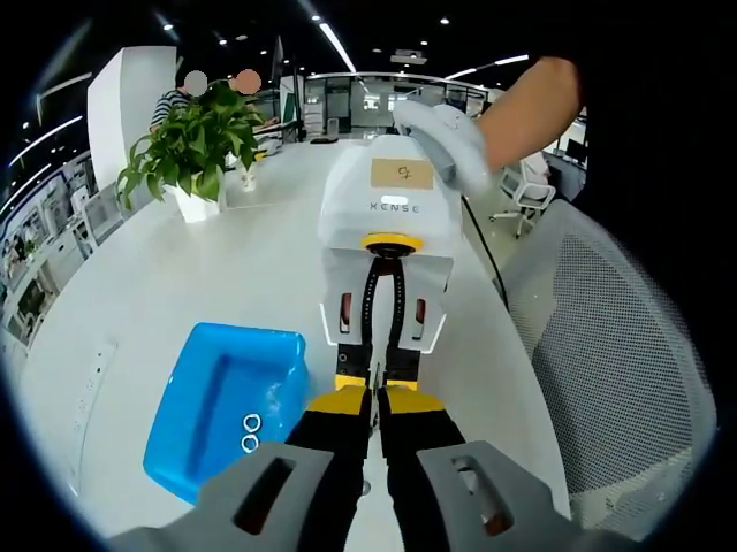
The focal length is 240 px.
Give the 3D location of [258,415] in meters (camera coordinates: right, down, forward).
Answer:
(-0.104, 0.127, 0.177)

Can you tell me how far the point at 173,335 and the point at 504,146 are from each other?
0.443 meters

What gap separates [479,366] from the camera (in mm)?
227

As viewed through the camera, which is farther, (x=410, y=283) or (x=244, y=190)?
(x=244, y=190)

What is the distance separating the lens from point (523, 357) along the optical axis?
0.759ft

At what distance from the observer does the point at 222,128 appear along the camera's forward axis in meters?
0.375

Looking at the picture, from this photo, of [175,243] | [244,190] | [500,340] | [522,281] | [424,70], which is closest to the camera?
[500,340]

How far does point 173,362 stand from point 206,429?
0.346 feet

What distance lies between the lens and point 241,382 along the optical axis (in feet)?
0.666

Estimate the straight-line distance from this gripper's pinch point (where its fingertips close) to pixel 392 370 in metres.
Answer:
0.037

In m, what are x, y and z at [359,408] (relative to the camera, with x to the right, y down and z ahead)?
(-0.005, 0.053, 0.086)

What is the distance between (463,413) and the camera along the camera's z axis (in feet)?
0.616

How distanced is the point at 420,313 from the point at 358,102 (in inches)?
233.36

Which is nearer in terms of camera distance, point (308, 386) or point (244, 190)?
point (308, 386)

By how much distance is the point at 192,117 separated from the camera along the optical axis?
339 mm

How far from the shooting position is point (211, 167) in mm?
393

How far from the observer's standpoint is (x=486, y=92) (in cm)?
402.7

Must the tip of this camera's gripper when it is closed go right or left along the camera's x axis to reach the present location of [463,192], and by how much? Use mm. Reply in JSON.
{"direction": "right", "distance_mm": 42}

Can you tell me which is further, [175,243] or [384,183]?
[175,243]

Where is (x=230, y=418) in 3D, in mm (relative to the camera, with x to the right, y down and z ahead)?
(-133, 133, 171)

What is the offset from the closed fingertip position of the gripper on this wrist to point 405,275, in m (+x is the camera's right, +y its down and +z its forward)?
(0.018, -0.059, 0.039)

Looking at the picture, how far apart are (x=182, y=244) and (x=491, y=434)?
62.0cm

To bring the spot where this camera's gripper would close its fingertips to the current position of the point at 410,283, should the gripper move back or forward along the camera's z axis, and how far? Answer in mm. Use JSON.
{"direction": "forward", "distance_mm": 39}

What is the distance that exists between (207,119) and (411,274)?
0.496 meters

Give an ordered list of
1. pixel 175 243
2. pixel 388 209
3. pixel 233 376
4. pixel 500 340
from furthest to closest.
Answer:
1. pixel 175 243
2. pixel 500 340
3. pixel 233 376
4. pixel 388 209

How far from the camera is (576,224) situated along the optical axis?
22.0cm

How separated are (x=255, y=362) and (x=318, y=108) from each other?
19.817 feet
